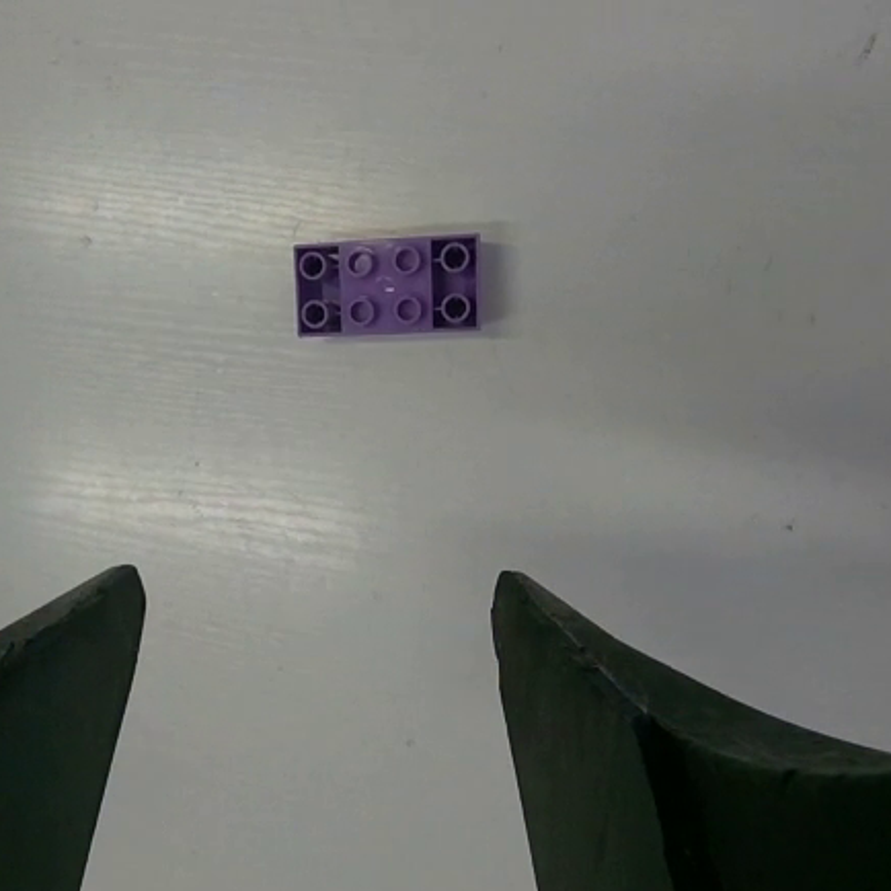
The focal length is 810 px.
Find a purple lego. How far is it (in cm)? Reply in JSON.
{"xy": [405, 286], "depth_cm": 27.2}
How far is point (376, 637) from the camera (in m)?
0.319
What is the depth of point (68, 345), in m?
0.322
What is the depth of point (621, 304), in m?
0.275
